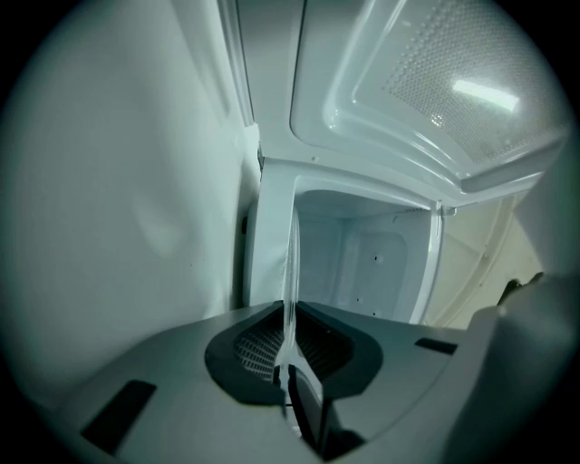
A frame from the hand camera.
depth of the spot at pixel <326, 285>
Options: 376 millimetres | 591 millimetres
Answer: 376 millimetres
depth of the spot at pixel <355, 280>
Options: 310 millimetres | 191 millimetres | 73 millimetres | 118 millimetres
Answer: 310 millimetres
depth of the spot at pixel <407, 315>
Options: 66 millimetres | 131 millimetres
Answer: 131 millimetres
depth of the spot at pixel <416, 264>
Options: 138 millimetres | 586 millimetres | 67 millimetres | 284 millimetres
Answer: 138 millimetres
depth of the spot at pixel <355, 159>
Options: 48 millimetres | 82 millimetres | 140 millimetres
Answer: 82 millimetres
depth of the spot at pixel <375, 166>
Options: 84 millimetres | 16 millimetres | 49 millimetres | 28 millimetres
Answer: 84 millimetres
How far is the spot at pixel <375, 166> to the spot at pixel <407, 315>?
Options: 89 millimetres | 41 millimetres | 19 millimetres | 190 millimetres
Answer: 190 millimetres
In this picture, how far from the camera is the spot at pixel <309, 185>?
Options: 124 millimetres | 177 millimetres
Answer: 124 millimetres
